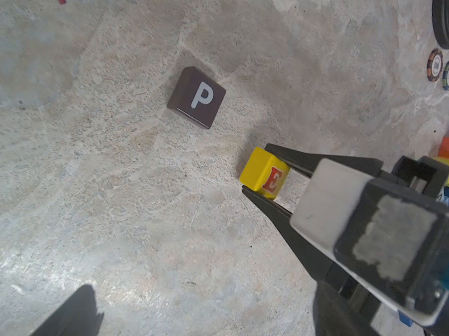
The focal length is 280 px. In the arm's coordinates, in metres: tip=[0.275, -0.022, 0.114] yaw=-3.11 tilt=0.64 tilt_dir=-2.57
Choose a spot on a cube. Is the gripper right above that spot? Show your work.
Cube: at (264, 174)
Spot straight below the gripper: (121, 195)
Gap right in the image ≈ 0.094 m
Gap up in the image ≈ 0.005 m
Image right, in the arm's axes = (cos(yaw), sin(yaw)) = (cos(-3.11), sin(-3.11)) = (-1.000, -0.032)
Image up, in the arm's axes = (-sin(yaw), cos(yaw)) = (0.032, -1.000)
Move = gap right × image right + gap up × image up = 0.094 × (-1.000, -0.032) + 0.005 × (0.032, -1.000) = (-0.094, -0.008) m
New position = tip + move = (0.275, -0.022) + (-0.094, -0.008) = (0.181, -0.030) m
Length of the move = √((-0.094)² + (-0.008)²) = 0.094 m
Lined up (within 0.02 m)? 0.094 ≥ 0.02, so no
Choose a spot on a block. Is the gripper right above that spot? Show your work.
Block: at (197, 95)
Spot straight below the gripper: (121, 195)
Gap right in the image ≈ 0.048 m
Gap up in the image ≈ 0.059 m
Image right, in the arm's axes = (cos(yaw), sin(yaw)) = (cos(-3.11), sin(-3.11)) = (-1.000, -0.032)
Image up, in the arm's axes = (-sin(yaw), cos(yaw)) = (0.032, -1.000)
Move = gap right × image right + gap up × image up = 0.048 × (-1.000, -0.032) + 0.059 × (0.032, -1.000) = (-0.046, -0.061) m
New position = tip + move = (0.275, -0.022) + (-0.046, -0.061) = (0.229, -0.083) m
Length of the move = √((-0.046)² + (-0.061)²) = 0.076 m
Lined up (within 0.02 m)? 0.076 ≥ 0.02, so no
